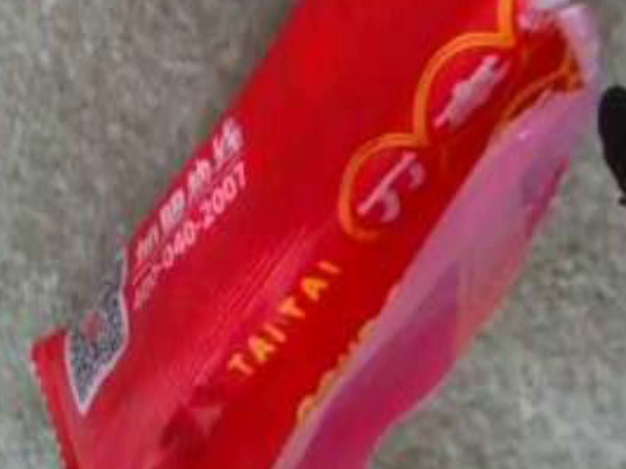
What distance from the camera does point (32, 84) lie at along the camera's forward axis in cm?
15.7

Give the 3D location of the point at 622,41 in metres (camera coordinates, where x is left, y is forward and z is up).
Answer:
(-0.053, 0.136, 0.025)

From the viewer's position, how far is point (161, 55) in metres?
0.15

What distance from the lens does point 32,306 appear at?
175 millimetres

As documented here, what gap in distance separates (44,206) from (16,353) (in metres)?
0.03

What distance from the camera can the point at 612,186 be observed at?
14.4 cm

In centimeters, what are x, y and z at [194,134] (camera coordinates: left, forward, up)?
(2.5, 15.6, 1.6)

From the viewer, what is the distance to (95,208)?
164mm

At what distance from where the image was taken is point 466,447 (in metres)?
0.16

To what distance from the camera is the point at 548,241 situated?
0.15 metres

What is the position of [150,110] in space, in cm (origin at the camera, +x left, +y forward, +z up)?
(3.4, 15.5, 1.9)

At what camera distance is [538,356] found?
0.15m

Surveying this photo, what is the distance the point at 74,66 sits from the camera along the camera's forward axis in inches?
6.05
